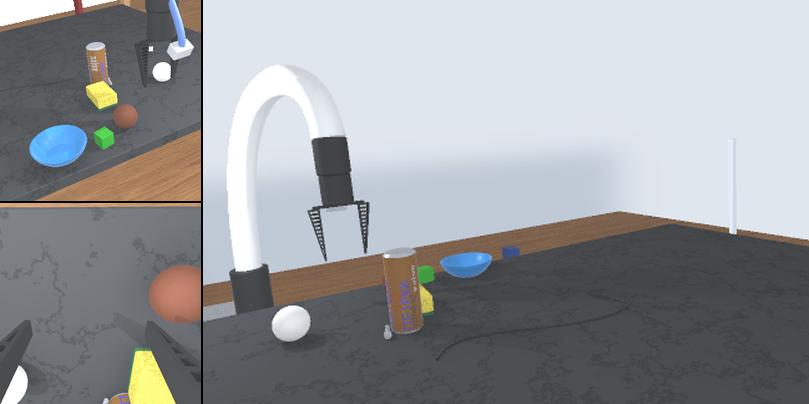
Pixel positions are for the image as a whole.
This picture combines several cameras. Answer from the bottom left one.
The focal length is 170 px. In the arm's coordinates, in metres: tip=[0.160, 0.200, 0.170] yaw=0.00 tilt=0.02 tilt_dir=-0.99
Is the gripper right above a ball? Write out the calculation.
Ball: at (182, 294)
Where the gripper would land: (87, 281)
Offset right in the picture ≈ 0.078 m
Offset up in the picture ≈ 0.006 m (as if seen from straight overhead; perspective puts the point's pixel below the landing spot)
Picture right, in the arm's axes = (cos(yaw), sin(yaw)) = (cos(0.00), sin(0.00)) = (1.000, 0.000)
Picture up, in the arm's axes = (-sin(yaw), cos(yaw)) = (0.000, 1.000)
Move = offset right * picture right + offset up * picture up = 0.078 * (1.000, 0.000) + 0.006 * (0.000, 1.000) = (0.078, 0.006) m
Goal = tip + move = (0.160, 0.200) + (0.078, 0.006) = (0.238, 0.206) m
Distance to move = sqrt(0.078^2 + 0.006^2) = 0.078 m
Lined up (within 0.02 m)? 0.078 >= 0.02, so no
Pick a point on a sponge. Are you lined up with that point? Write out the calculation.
Sponge: at (147, 381)
Where the gripper would land: (87, 281)
Offset right in the picture ≈ 0.073 m
Offset up in the picture ≈ -0.116 m
Picture right, in the arm's axes = (cos(yaw), sin(yaw)) = (cos(0.00), sin(0.00)) = (1.000, 0.000)
Picture up, in the arm's axes = (-sin(yaw), cos(yaw)) = (0.000, 1.000)
Move = offset right * picture right + offset up * picture up = 0.073 * (1.000, 0.000) + (-0.116) * (0.000, 1.000) = (0.073, -0.116) m
Goal = tip + move = (0.160, 0.200) + (0.073, -0.116) = (0.233, 0.084) m
Distance to move = sqrt(0.073^2 + (-0.116)^2) = 0.137 m
Lined up (within 0.02 m)? 0.137 >= 0.02, so no
